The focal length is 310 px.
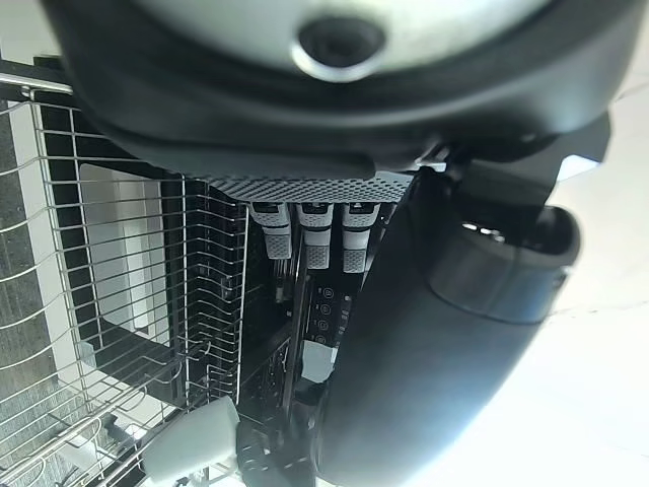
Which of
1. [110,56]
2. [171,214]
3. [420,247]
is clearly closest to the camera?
[110,56]

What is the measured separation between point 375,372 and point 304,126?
6.4 centimetres

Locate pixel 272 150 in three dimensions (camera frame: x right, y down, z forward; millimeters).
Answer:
(-13, -21, 62)

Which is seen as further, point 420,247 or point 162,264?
point 162,264

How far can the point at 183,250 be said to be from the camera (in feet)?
1.51

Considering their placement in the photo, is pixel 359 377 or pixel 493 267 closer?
pixel 493 267

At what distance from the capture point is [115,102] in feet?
0.17

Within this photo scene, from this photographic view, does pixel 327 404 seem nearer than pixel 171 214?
Yes

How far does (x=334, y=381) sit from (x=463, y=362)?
41mm

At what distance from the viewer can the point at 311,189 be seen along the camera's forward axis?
0.11 meters

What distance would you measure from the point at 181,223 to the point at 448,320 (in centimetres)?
45.9

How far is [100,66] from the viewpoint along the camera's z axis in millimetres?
48

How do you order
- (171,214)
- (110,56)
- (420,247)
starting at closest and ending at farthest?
(110,56), (420,247), (171,214)

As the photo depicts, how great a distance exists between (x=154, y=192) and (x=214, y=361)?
0.919ft

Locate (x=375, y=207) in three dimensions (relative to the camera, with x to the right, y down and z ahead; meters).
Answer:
(0.017, -0.023, 0.143)

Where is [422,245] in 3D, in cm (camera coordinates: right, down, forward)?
(1.8, -0.2, 6.7)

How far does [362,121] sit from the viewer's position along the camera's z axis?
55 mm

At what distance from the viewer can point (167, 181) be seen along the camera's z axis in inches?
16.84

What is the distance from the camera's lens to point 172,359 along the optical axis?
1.732 ft

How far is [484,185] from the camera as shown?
0.199 ft

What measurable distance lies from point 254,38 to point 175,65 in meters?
0.01

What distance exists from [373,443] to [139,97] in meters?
0.10

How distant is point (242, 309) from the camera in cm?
47.0
